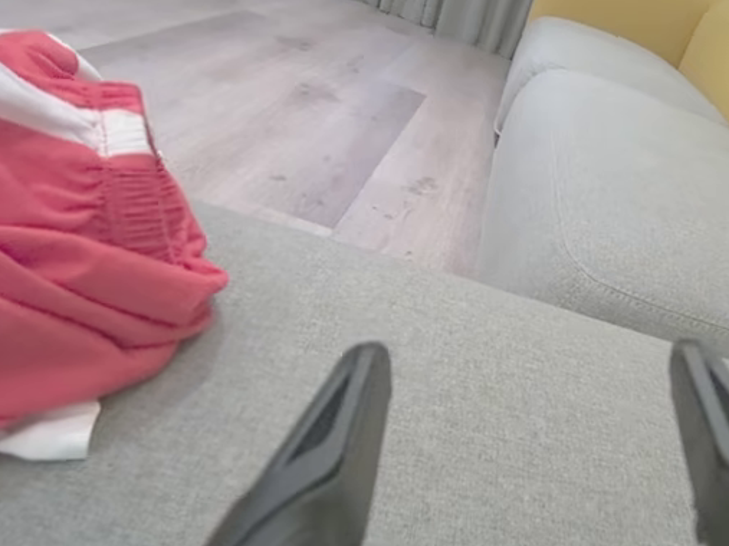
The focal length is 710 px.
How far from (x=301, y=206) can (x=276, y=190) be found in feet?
0.24

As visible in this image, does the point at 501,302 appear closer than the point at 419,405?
No

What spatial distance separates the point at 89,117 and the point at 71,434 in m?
0.11

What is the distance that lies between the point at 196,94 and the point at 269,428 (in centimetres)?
158.3

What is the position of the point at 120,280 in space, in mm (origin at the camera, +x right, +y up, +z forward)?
(-78, -3, 255)

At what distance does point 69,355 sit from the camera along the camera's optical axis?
0.811ft

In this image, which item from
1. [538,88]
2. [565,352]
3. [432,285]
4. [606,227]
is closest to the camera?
[565,352]

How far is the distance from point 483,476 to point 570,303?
37.1 centimetres

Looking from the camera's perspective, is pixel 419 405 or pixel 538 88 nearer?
pixel 419 405

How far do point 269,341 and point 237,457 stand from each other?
0.245ft

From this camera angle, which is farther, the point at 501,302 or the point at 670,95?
the point at 670,95

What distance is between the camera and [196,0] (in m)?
2.56

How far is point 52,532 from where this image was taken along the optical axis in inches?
8.68

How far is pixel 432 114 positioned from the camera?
85.59 inches

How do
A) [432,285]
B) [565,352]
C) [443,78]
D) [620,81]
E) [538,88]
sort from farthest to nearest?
[443,78] → [620,81] → [538,88] → [432,285] → [565,352]

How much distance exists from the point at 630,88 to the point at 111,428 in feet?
4.87

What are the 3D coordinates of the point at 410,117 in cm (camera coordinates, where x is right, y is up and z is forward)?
(13.8, 45.1, 208.0)

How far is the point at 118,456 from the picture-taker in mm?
249

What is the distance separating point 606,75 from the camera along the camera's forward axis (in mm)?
1570

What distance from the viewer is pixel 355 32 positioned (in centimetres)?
291.0

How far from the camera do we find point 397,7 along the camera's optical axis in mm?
3578

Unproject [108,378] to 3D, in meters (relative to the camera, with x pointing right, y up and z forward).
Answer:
(-0.084, -0.036, 0.261)

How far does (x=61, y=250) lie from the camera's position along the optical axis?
0.24 meters
